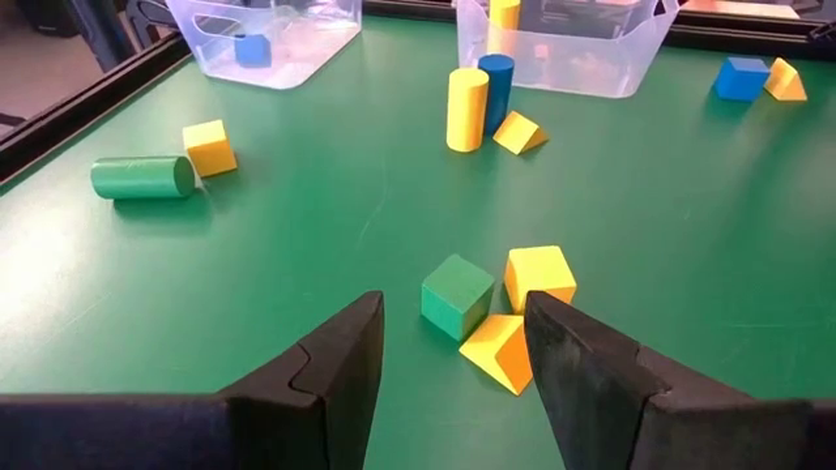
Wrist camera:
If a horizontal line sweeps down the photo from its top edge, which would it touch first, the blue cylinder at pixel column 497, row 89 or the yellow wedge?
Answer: the blue cylinder
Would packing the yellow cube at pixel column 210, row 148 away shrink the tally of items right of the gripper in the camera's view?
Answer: no
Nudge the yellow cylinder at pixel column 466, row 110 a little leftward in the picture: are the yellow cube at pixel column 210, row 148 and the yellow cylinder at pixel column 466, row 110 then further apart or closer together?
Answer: closer together
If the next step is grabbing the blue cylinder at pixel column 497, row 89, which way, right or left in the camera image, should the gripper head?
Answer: right
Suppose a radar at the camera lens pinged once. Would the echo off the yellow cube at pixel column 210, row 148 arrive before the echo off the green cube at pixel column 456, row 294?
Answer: no
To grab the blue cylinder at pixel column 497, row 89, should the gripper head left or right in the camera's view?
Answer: right
